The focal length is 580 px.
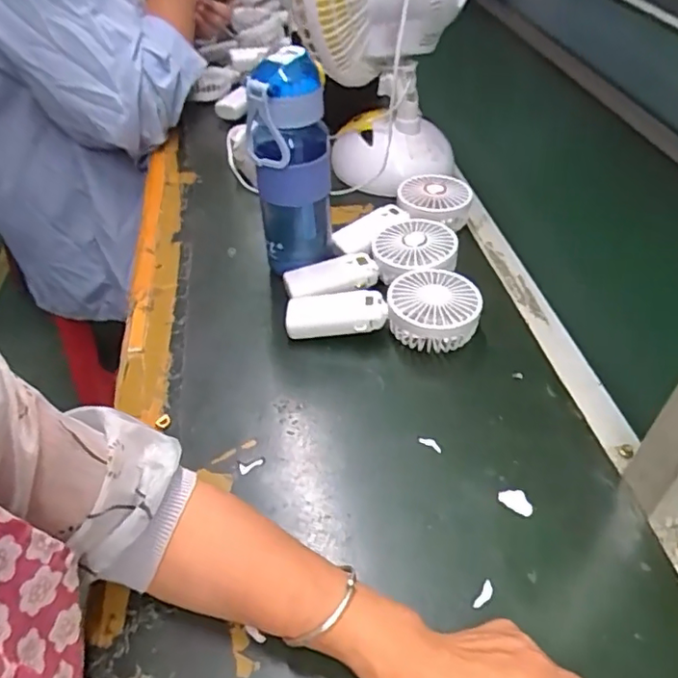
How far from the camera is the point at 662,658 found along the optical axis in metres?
0.36

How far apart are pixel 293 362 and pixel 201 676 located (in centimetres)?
27.9

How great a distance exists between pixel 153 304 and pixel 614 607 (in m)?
0.49

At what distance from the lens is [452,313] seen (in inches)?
21.07

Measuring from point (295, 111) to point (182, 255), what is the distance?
242 millimetres

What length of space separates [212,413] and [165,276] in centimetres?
22.6

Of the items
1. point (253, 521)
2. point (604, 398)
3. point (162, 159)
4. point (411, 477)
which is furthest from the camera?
point (162, 159)

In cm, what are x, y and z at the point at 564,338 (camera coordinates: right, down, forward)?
(22.8, 0.0, 58.8)

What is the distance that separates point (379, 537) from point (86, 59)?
0.73m

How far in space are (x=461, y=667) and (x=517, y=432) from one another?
0.21m

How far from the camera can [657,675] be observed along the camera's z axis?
35.2cm

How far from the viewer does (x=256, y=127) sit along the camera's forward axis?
0.54 metres

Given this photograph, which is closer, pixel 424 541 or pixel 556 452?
pixel 424 541

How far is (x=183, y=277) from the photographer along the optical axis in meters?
0.66

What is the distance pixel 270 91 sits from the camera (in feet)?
1.63

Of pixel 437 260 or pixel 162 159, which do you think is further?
pixel 162 159

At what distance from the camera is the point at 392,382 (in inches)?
20.90

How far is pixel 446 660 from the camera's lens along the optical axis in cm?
32.2

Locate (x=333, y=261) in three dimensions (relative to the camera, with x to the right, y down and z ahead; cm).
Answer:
(-0.6, -8.2, 61.7)

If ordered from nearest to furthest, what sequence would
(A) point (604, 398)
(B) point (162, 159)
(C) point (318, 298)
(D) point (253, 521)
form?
(D) point (253, 521)
(A) point (604, 398)
(C) point (318, 298)
(B) point (162, 159)

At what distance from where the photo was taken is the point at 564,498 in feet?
1.44

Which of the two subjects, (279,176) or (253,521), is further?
(279,176)

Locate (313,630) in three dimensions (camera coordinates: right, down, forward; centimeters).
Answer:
(-1.5, 16.9, 33.7)
